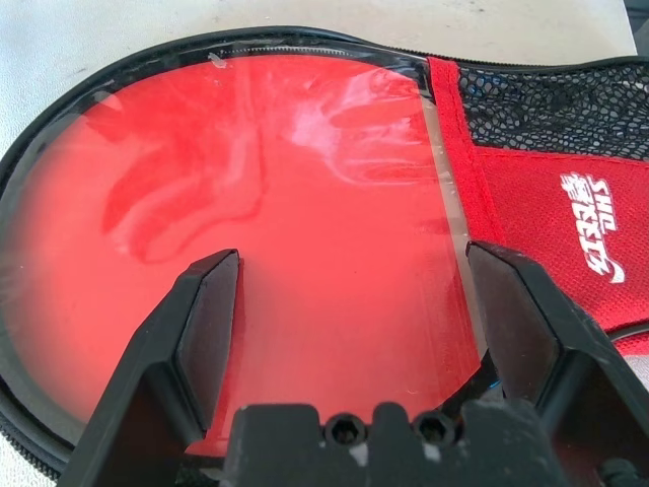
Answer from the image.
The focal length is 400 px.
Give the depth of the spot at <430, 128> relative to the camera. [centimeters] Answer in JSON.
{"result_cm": 15.8}
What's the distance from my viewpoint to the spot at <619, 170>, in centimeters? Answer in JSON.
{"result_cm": 14.8}
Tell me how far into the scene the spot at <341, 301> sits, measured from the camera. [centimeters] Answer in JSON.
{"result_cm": 12.8}
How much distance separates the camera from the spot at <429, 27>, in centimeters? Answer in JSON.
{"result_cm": 21.5}
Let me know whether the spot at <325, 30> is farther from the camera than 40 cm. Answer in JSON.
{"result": false}
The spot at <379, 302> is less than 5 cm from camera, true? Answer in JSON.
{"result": false}
